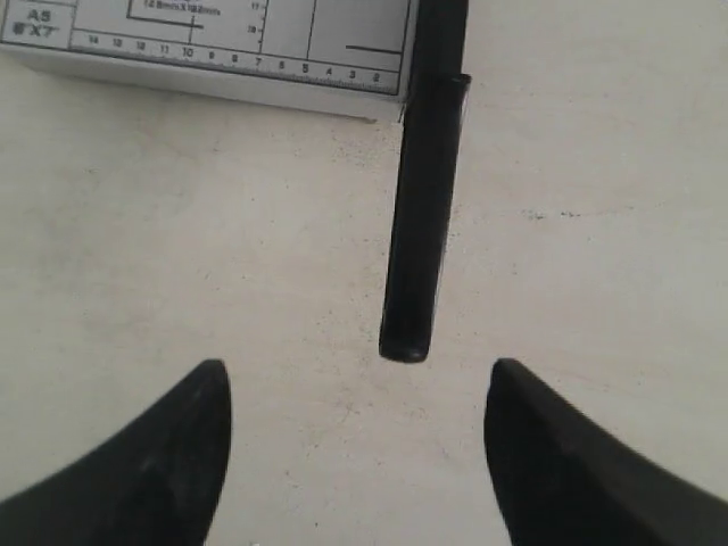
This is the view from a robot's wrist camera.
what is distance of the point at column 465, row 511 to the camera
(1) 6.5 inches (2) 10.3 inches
(2)
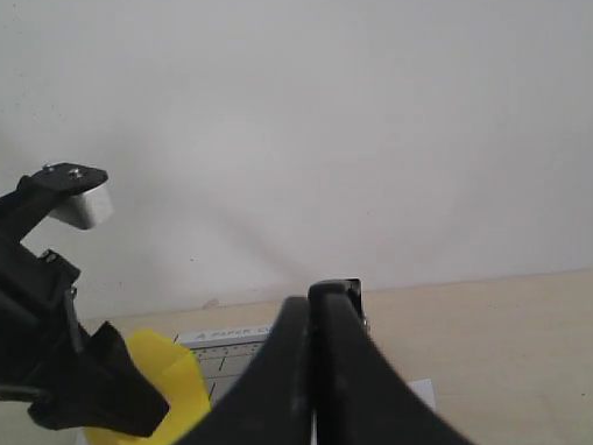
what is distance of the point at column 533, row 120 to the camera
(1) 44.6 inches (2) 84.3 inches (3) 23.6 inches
(3)
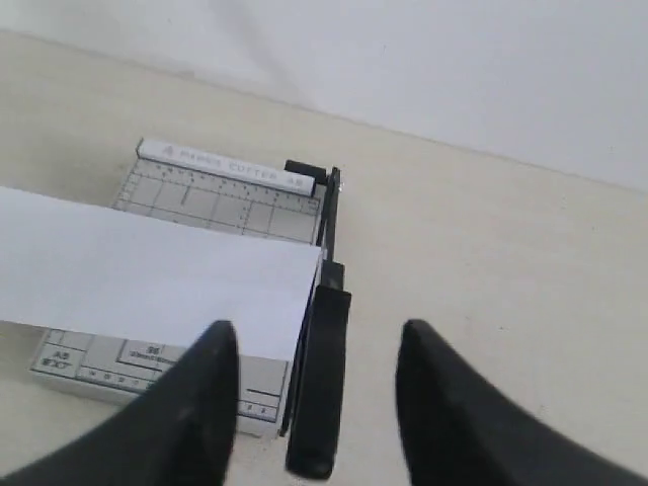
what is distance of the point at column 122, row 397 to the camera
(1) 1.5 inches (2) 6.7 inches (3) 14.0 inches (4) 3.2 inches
(4)
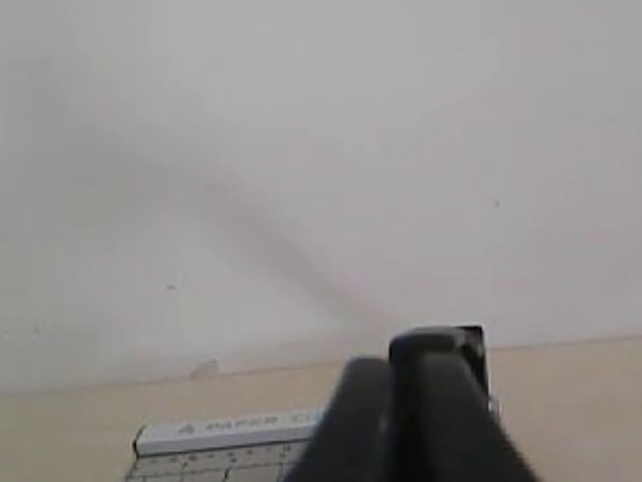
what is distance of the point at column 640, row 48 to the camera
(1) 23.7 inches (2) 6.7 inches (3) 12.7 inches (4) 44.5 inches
(1)
